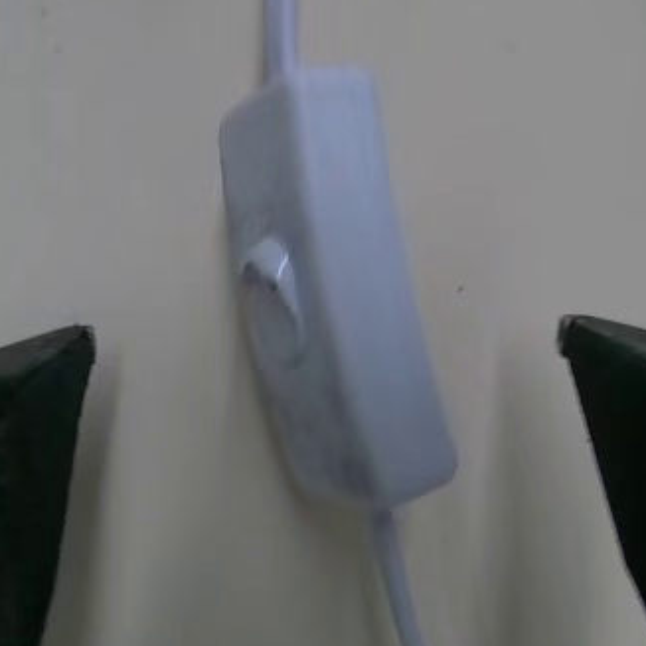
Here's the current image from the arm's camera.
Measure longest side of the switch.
6 cm
